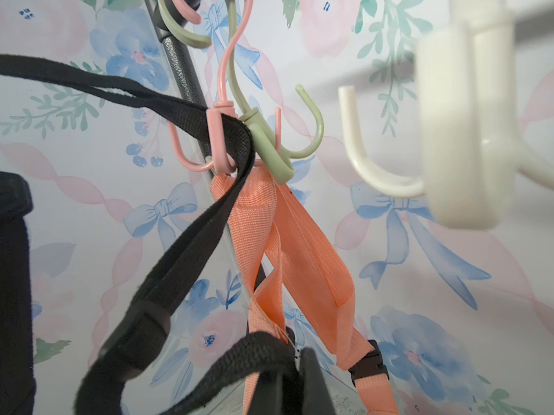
Measured from the camera, the spot at pixel (126,183) is 529 mm away.
The depth at the spot at pixel (73,7) is 466 mm.
As for the spot at pixel (293,102) and the spot at pixel (397,130), the farther away is the spot at pixel (293,102).
The range from the camera to the spot at pixel (232,317) is 680 mm.
From the spot at pixel (73,7) to the spot at pixel (397,130) it is 533 mm.
The camera is separated from the spot at pixel (286,21) by 359 mm.
The depth of the spot at pixel (194,353) is 629 mm.
